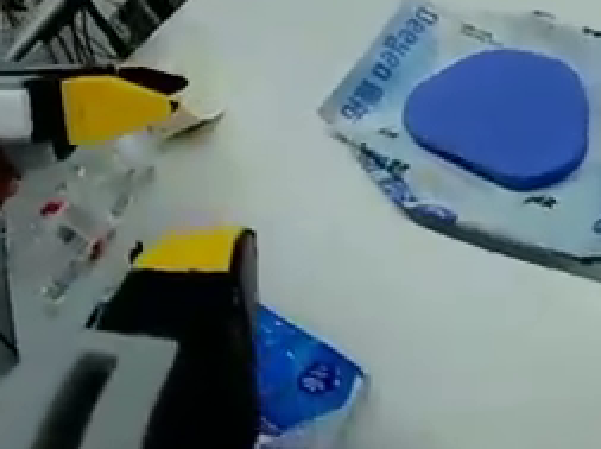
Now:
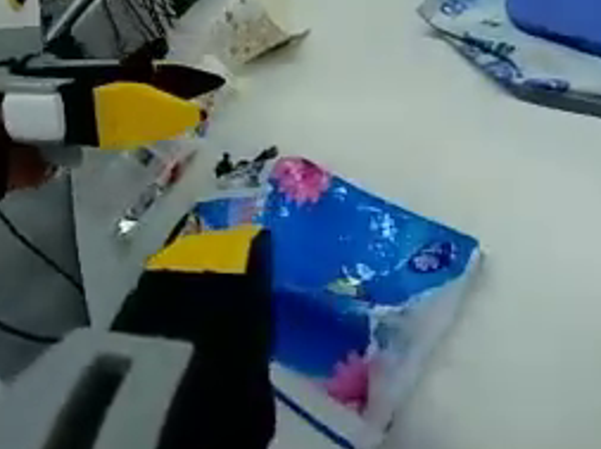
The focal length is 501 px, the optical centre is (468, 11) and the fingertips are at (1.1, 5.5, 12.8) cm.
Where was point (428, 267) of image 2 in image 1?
[316, 388]
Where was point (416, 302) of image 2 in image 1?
[300, 427]
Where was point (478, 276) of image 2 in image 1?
[362, 407]
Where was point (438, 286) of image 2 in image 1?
[321, 413]
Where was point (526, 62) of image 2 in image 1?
[418, 184]
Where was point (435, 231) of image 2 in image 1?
[322, 353]
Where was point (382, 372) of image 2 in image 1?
out of view
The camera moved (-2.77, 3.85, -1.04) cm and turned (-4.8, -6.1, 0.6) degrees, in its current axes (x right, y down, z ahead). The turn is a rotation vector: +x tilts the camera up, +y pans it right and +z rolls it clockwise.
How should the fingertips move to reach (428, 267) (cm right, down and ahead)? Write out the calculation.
Match in image 1: (316, 388)
Lens distortion: too large to triangulate
Estimated depth ~ 18.1 cm
Right of the camera ~ -1.6 cm
Down from the camera ~ 10.3 cm
Offset = (right, down, depth) - fingertips = (-1.6, 10.3, 18.1) - (1.1, 5.5, 12.8) = (-2.7, 4.8, 5.3) cm
Between the fingers? no
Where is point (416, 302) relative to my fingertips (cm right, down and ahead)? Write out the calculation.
Match in image 1: (300, 427)
Lens distortion: too large to triangulate
Estimated depth ~ 15.3 cm
Right of the camera ~ -1.8 cm
Down from the camera ~ 10.2 cm
Offset = (right, down, depth) - fingertips = (-1.8, 10.2, 15.3) - (1.1, 5.5, 12.8) = (-2.9, 4.7, 2.5) cm
Between the fingers? no
